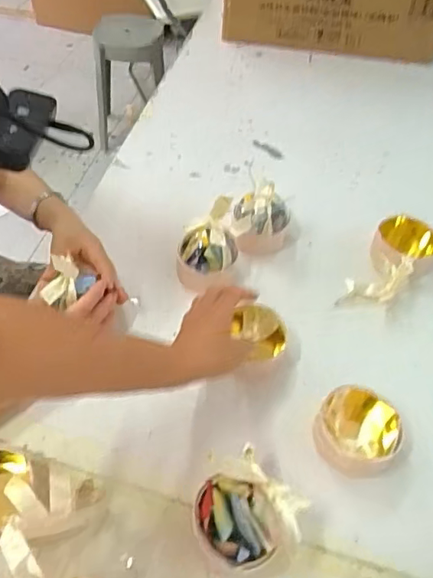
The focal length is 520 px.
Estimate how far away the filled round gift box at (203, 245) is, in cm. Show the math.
Edges: (214, 202), (214, 285)
True size ≈ 11.0 cm
Size in pixels = 285 - 202 = 83 px
Depth = focal length × true size / size in pixels = 520 × 11.0 / 83 = 68.9 cm
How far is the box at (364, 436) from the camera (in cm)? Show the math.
Edges: (313, 430), (404, 430)
True size ≈ 9.7 cm
Size in pixels = 404 - 313 = 91 px
Depth = focal length × true size / size in pixels = 520 × 9.7 / 91 = 55.4 cm
